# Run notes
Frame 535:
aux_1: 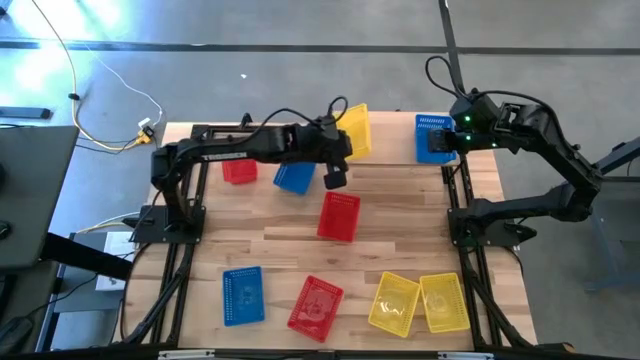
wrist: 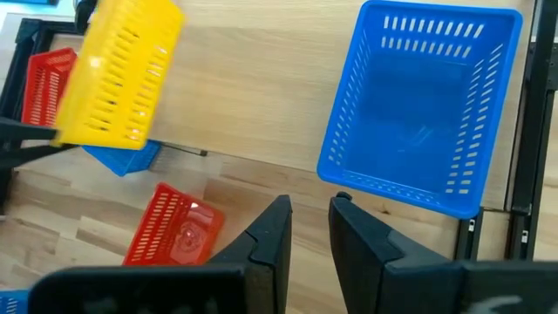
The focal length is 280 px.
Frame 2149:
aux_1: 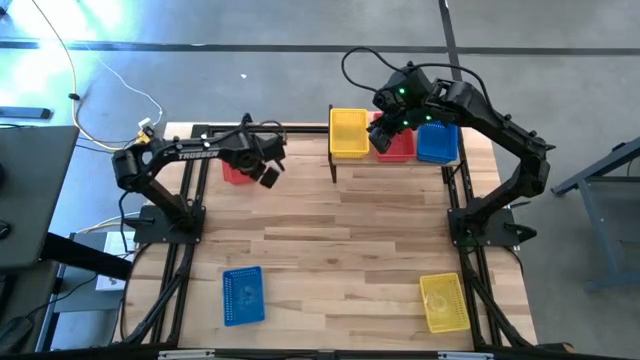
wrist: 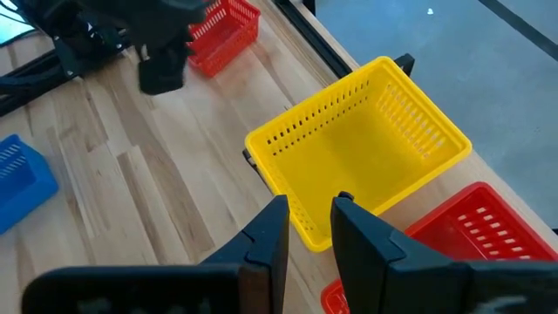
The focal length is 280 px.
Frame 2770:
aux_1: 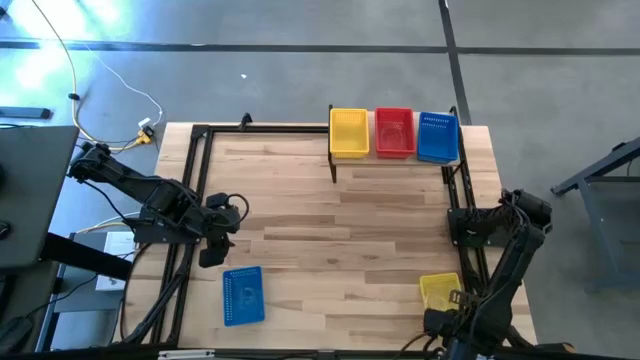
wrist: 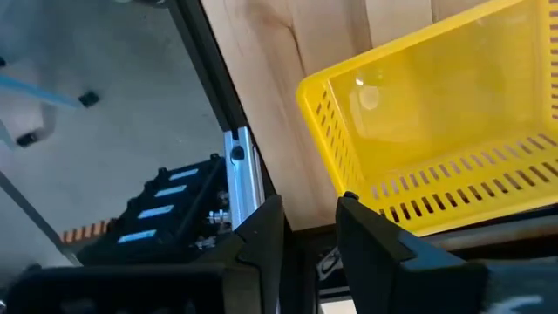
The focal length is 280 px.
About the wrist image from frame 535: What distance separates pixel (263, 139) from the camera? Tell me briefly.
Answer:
It's 30.3cm away.
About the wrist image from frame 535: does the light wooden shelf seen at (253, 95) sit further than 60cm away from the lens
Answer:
No
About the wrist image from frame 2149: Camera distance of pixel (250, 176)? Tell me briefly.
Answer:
46.1cm, roughly.
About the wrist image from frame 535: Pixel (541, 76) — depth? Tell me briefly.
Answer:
24.3cm, roughly.
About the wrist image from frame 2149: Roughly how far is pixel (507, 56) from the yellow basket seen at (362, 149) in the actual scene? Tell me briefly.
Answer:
Somewhere around 159.1cm.
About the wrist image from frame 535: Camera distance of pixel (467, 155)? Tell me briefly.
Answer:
I'd say 21.9cm.
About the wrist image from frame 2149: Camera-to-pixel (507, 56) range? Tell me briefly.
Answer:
Around 139.8cm.
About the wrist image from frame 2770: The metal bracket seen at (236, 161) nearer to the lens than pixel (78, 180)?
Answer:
Yes
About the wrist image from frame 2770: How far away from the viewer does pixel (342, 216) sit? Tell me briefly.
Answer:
I'd estimate 9.5cm.
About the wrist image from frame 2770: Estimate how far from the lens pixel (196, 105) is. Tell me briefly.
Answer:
93.2cm.
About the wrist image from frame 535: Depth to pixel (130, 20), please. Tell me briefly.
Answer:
Estimated at 26.9cm.
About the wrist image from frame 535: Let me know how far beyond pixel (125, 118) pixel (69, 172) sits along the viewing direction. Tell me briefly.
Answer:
Around 27.6cm deeper.
